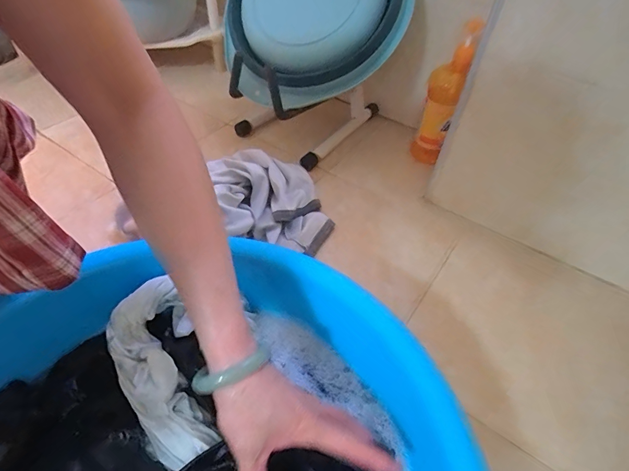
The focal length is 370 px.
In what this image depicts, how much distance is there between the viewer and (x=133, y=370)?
35.6 cm

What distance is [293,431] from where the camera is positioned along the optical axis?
28.8cm

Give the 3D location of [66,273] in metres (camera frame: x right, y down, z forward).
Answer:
(-0.169, 0.026, 0.250)

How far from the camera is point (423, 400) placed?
31.9cm

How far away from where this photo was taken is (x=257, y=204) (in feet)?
2.12

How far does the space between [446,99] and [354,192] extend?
24.5 cm

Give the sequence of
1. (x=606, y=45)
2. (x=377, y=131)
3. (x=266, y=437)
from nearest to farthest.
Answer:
(x=266, y=437) → (x=606, y=45) → (x=377, y=131)

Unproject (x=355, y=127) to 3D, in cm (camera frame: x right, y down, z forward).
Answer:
(10.5, -27.5, 93.0)

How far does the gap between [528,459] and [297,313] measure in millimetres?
323

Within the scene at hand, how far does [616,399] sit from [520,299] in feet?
0.56

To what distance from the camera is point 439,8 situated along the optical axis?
30.55 inches

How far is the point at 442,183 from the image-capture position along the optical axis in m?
0.81

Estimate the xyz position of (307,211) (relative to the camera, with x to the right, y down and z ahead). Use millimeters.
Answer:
(-12, -46, 690)

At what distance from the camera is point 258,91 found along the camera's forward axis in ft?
2.34

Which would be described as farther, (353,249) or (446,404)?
(353,249)

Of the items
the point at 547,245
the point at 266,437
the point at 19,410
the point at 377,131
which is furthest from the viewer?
the point at 377,131

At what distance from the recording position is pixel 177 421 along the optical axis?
1.125 feet

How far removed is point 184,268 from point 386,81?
0.80m

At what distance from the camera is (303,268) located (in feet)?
1.31

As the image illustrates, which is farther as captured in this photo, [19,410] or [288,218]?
[288,218]

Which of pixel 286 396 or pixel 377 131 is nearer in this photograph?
pixel 286 396

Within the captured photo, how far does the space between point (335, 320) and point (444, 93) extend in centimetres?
52.3

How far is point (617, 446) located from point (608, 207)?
1.114 feet
